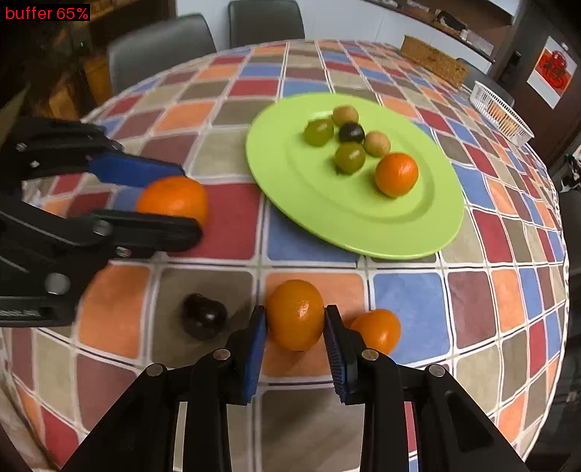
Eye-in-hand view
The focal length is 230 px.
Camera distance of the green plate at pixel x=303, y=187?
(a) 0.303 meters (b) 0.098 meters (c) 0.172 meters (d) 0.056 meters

(c)

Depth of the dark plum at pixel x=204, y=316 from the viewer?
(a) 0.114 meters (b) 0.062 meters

(a)

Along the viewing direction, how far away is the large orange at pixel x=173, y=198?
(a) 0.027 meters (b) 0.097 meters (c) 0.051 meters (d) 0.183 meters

(b)

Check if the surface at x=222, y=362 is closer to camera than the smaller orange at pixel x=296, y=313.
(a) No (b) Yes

(b)

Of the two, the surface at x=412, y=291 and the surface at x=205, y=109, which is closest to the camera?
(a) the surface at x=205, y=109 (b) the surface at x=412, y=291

(b)

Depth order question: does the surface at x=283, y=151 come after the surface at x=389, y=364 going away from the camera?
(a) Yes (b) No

(a)

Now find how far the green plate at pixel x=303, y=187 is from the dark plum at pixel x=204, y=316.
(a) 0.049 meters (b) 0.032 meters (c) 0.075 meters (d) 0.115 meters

(d)

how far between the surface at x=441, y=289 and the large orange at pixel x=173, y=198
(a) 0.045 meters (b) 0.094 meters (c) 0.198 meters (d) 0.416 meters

(c)

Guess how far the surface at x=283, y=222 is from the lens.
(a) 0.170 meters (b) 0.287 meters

(a)

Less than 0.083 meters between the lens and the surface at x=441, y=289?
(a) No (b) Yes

(a)

